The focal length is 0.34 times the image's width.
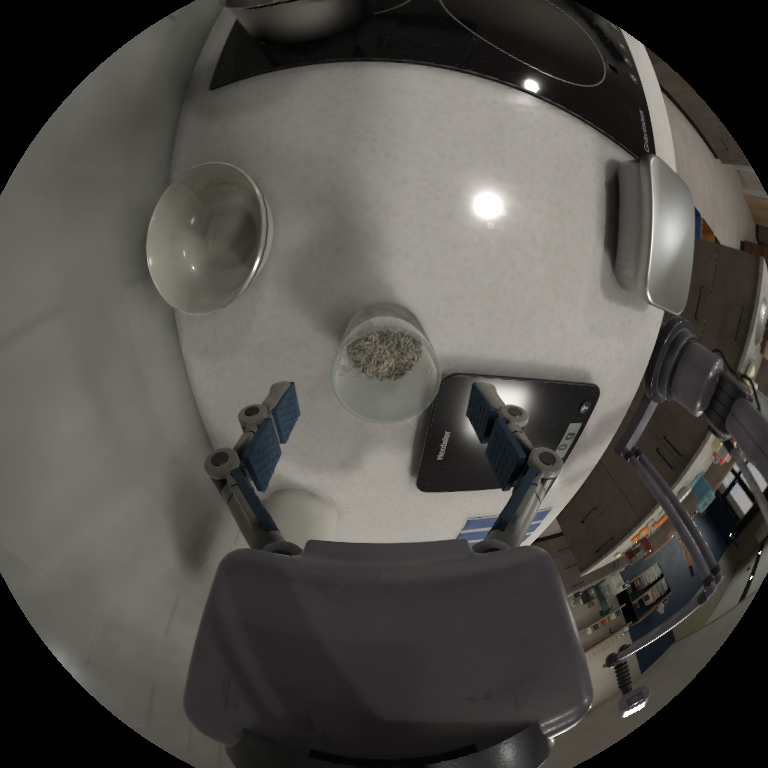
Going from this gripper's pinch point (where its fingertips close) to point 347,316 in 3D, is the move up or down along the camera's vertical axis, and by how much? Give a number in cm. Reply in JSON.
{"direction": "up", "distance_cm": 6.8}

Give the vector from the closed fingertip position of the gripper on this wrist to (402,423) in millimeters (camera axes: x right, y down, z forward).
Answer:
(20, 32, 132)

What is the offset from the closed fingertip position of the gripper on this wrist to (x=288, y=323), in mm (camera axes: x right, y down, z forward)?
(-86, -64, 77)

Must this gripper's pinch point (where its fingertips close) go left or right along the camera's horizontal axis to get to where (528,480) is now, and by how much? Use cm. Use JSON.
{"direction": "right", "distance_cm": 5.0}

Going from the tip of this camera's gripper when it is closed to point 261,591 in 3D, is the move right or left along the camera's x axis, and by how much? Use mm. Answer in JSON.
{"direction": "left", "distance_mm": 23}

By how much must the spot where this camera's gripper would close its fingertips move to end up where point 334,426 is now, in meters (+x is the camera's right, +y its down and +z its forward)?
(-0.053, 0.036, 0.133)

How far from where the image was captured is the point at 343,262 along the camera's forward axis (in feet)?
0.63

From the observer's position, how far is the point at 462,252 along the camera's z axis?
18.8 centimetres

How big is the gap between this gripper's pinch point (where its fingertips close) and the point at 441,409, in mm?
117

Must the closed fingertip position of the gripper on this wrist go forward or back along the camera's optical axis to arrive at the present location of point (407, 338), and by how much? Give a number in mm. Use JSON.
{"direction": "forward", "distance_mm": 65}

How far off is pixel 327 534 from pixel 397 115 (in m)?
0.46

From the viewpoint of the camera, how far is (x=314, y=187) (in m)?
0.16

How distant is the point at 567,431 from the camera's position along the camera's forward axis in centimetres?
26.3

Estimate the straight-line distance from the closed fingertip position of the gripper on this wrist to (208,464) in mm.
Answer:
92

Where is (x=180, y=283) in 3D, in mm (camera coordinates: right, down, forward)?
(-172, -85, 159)

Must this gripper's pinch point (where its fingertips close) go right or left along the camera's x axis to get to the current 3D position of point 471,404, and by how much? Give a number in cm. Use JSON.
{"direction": "right", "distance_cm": 5.0}

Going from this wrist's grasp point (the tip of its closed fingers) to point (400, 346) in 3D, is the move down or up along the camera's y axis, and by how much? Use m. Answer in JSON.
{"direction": "up", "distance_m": 0.041}

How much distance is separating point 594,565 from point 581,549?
0.18 metres

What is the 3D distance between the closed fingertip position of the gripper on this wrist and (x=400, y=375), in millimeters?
83

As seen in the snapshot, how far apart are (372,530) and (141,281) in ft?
1.51
